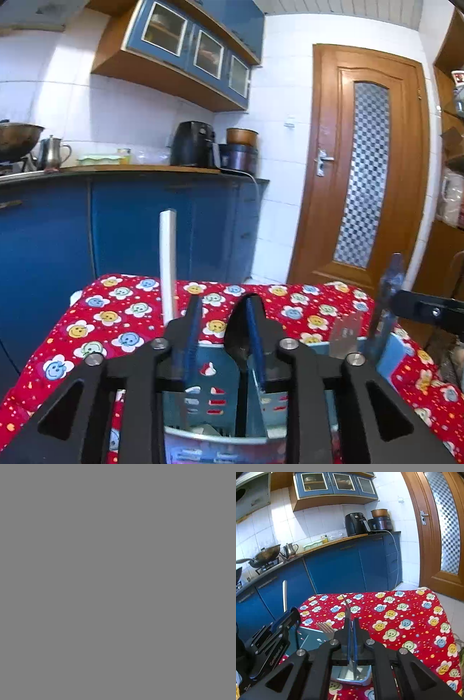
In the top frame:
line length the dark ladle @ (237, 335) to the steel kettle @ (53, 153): 98.0 centimetres
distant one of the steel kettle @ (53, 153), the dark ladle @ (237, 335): the steel kettle
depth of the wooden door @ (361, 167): 120.3 centimetres
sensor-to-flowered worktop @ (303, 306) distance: 35.9 centimetres
